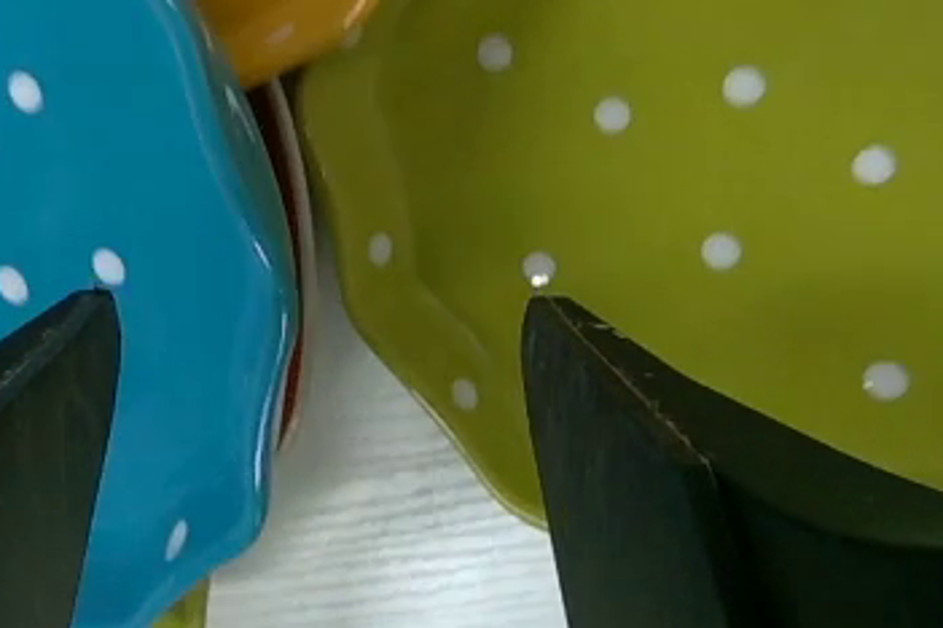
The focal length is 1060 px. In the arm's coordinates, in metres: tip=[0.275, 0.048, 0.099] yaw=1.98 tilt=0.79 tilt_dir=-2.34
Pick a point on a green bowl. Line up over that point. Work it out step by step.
Green bowl: at (769, 49)
Spot straight below the gripper: (472, 207)
Gap right in the image ≈ 0.059 m
Gap up in the image ≈ 0.035 m
Image right, in the arm's axes = (cos(yaw), sin(yaw)) = (cos(1.98), sin(1.98)) = (-0.398, 0.917)
Image up, in the arm's axes = (-sin(yaw), cos(yaw)) = (-0.917, -0.398)
Move = gap right · image right + gap up · image up = 0.059 · (-0.398, 0.917) + 0.035 · (-0.917, -0.398) = (-0.056, 0.040) m
New position = tip + move = (0.275, 0.048) + (-0.056, 0.040) = (0.219, 0.088) m
Length of the move = √((-0.056)² + 0.040²) = 0.069 m
Lined up before the move (within 0.02 m)? 0.069 ≥ 0.02, so no
